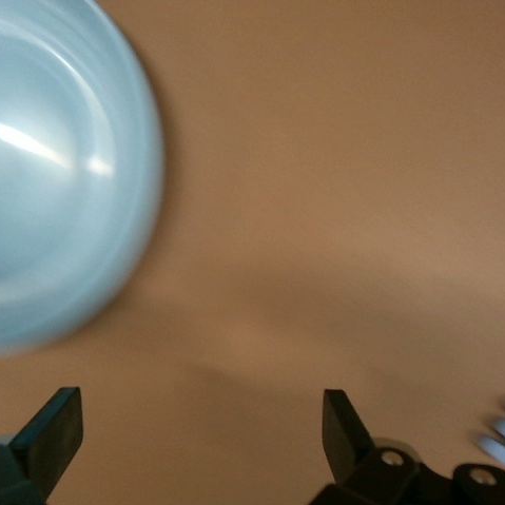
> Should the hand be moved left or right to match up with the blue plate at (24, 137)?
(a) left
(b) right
(a) left
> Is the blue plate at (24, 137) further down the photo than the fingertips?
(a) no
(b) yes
(a) no
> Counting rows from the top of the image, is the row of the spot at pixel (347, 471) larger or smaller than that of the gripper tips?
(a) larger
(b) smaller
(a) larger
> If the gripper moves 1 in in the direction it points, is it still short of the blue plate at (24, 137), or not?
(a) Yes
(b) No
(a) Yes
